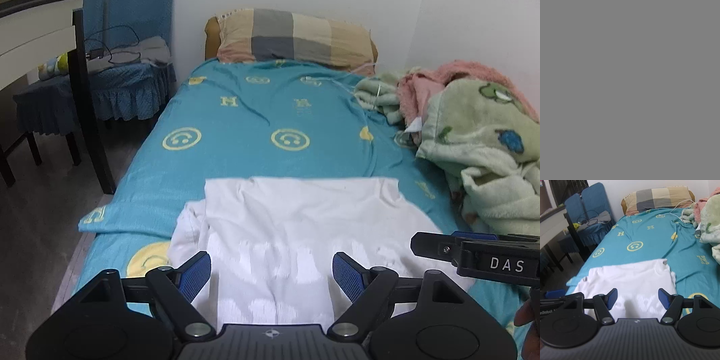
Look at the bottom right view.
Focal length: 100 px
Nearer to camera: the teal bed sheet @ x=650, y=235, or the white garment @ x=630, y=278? The white garment is closest.
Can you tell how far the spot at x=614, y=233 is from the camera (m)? Maybe 0.657 m.
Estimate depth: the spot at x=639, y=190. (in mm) Depth: 948 mm.
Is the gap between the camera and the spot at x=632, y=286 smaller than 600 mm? yes
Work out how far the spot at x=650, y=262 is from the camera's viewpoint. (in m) About 0.303 m.
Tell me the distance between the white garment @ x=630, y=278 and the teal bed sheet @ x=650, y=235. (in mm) I get 311 mm.
